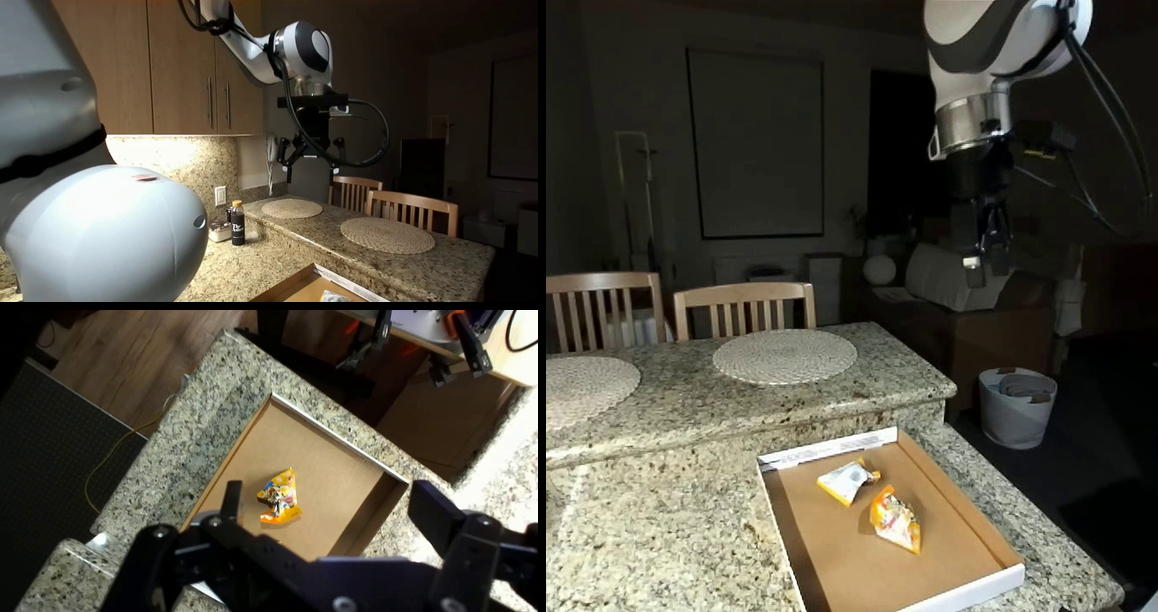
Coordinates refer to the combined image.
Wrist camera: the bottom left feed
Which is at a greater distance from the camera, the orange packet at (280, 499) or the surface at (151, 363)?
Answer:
the surface at (151, 363)
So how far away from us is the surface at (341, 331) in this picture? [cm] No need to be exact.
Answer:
141 cm
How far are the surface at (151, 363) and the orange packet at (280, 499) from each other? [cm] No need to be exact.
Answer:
115 cm
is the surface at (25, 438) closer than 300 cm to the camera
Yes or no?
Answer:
yes
